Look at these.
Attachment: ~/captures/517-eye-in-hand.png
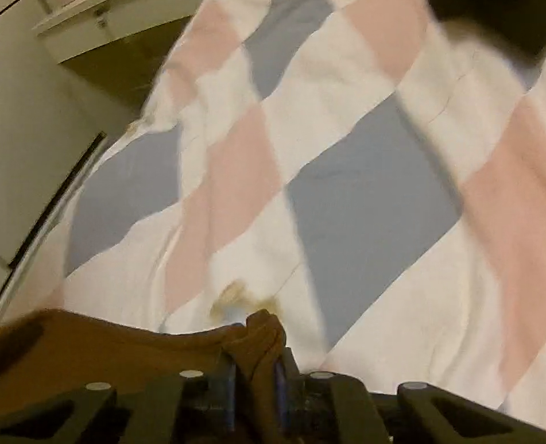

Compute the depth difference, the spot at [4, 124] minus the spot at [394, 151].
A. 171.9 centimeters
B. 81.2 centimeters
B.
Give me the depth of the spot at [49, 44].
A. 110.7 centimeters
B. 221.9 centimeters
A.
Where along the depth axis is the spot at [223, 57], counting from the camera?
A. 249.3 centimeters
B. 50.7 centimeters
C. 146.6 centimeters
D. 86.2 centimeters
B.
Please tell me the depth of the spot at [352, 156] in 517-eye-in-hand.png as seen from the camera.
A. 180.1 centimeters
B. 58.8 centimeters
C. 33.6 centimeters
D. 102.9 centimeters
C.
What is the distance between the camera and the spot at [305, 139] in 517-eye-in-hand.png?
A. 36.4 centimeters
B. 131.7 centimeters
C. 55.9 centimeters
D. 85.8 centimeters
A.
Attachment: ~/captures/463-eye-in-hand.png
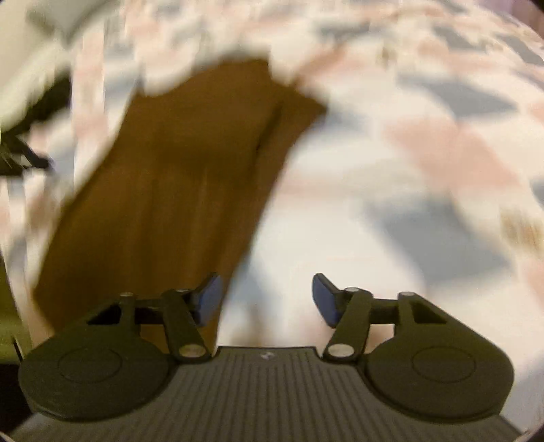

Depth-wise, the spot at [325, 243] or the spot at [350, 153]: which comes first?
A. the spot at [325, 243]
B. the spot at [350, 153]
A.
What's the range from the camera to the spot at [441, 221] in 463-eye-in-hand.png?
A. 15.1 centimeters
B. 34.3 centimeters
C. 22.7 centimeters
C.
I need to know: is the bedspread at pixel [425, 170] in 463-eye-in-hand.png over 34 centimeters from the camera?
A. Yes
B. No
B.
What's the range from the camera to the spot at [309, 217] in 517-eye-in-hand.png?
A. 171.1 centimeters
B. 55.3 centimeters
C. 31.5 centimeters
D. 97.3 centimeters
C.
